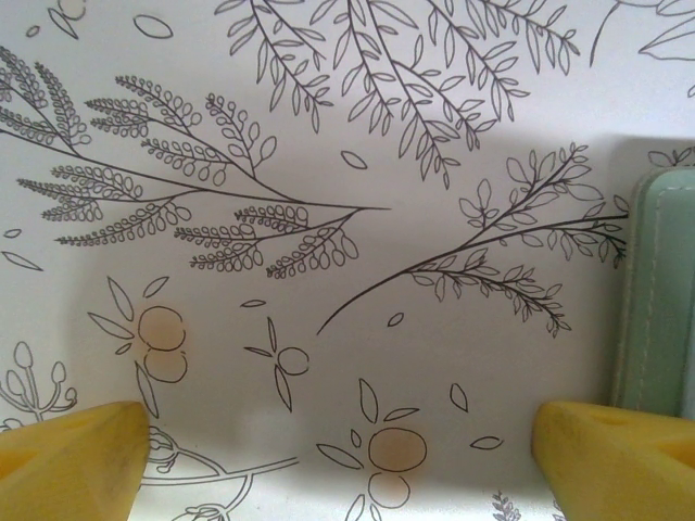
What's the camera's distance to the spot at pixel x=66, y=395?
9.5 centimeters, roughly.
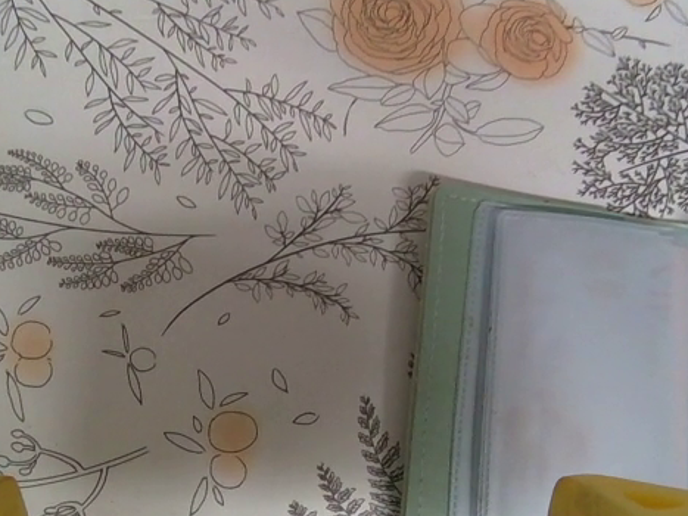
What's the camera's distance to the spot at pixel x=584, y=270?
16.2 centimeters, roughly.
